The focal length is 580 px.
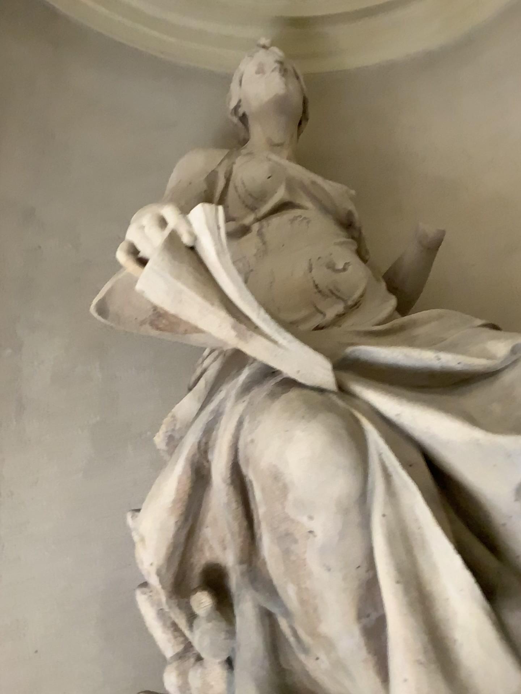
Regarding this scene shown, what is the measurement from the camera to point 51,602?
6.04 ft

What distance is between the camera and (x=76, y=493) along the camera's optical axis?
2029mm

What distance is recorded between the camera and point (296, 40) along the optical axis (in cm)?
365

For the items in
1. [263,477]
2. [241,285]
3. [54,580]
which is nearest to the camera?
[263,477]

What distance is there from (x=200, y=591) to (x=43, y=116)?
7.17 feet

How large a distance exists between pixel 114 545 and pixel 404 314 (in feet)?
4.26

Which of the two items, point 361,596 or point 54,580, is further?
point 54,580

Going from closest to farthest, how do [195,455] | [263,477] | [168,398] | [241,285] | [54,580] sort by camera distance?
[263,477], [241,285], [195,455], [54,580], [168,398]

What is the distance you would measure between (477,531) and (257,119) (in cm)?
191

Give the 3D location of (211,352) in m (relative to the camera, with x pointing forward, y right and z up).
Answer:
(1.71, -0.15, -0.02)

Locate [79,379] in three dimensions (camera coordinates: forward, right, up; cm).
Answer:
(222, -70, -13)

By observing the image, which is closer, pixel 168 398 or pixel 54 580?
pixel 54 580

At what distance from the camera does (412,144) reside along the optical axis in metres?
3.22

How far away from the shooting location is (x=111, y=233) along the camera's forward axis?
8.58ft

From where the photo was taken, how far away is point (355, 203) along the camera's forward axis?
3107mm

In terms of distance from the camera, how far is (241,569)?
1415 millimetres

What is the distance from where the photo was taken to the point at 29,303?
7.26 feet

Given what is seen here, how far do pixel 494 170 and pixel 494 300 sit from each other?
74 cm

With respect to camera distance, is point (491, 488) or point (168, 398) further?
point (168, 398)

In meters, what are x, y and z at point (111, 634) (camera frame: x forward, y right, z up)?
(1.90, -0.49, -0.95)

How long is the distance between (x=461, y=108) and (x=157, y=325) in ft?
8.40

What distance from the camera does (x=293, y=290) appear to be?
1.91 m

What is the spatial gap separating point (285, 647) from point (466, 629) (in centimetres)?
55
